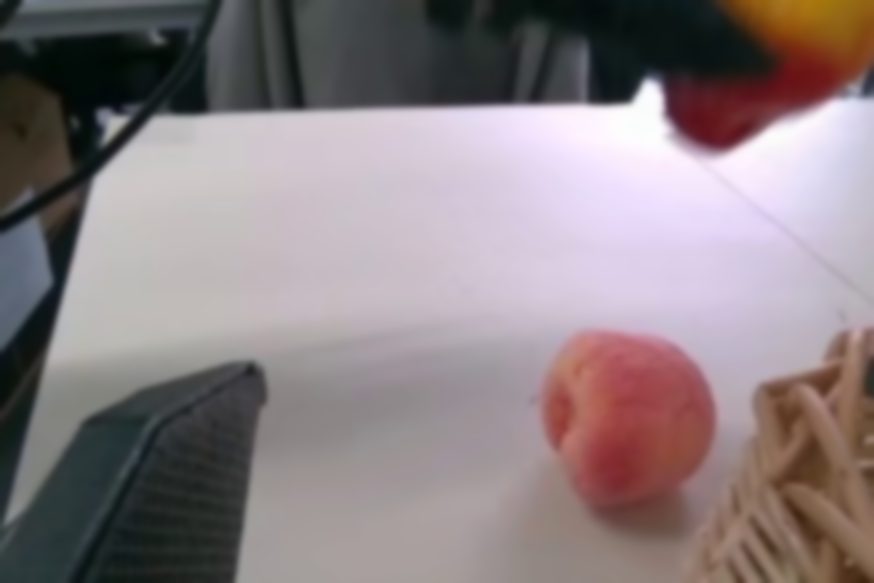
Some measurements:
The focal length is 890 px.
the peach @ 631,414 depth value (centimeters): 28.2
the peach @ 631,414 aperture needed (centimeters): 5.9
